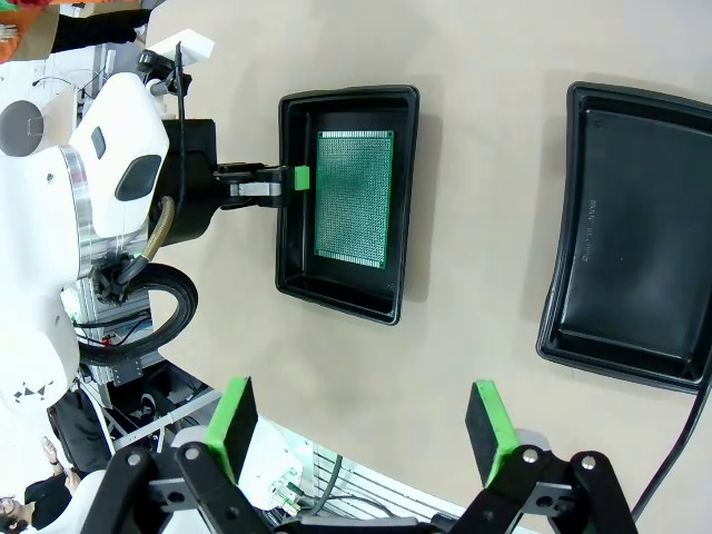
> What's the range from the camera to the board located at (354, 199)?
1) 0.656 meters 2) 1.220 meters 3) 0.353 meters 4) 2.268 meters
3
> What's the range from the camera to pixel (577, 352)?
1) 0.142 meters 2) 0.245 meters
2
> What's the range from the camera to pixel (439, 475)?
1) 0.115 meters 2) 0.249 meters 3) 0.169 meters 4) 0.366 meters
4
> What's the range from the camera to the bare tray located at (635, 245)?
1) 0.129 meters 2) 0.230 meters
2
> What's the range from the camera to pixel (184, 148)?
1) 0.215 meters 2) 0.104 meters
1
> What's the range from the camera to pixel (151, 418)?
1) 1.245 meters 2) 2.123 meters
2
